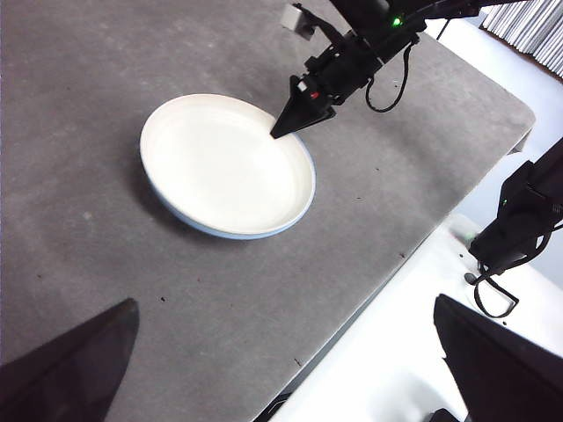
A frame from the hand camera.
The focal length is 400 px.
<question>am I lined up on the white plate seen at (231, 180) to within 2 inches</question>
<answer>No</answer>
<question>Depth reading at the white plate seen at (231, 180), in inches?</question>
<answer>20.2 inches</answer>
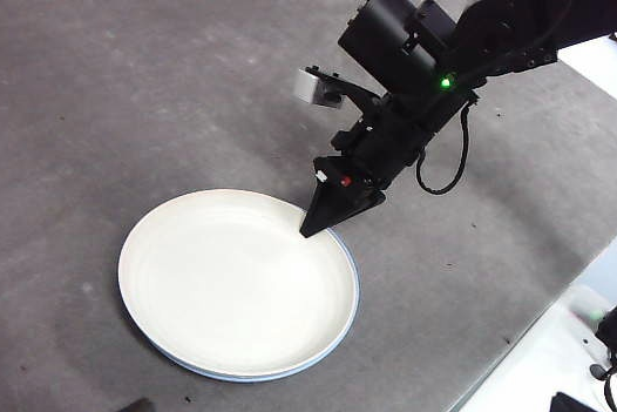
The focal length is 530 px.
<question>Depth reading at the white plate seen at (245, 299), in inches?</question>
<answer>19.5 inches</answer>
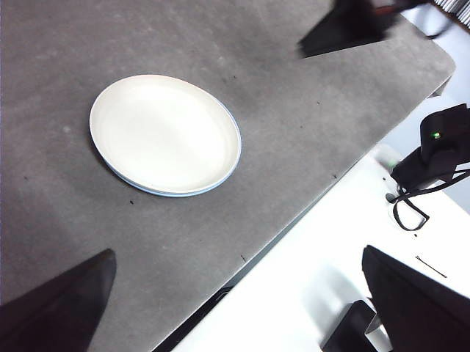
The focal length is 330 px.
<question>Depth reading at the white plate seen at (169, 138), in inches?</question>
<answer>19.0 inches</answer>
